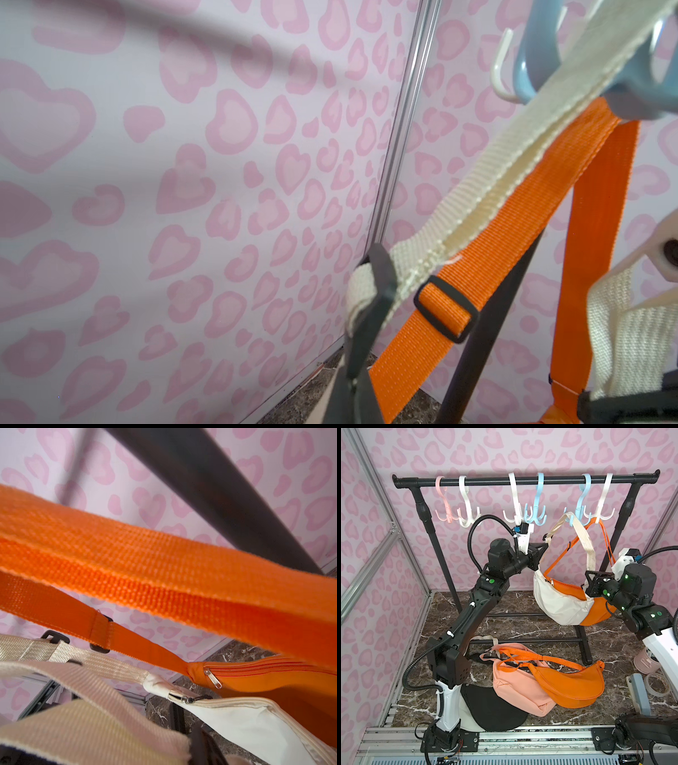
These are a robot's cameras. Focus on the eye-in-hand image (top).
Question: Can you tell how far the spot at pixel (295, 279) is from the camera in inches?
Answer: 21.5in.

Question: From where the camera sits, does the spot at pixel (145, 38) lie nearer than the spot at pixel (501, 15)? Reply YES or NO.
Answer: YES.

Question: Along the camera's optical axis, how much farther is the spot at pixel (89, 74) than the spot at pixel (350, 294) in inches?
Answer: 6.1in.

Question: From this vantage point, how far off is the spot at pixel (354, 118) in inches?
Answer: 21.0in.

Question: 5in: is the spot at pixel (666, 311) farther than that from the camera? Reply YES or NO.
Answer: YES.

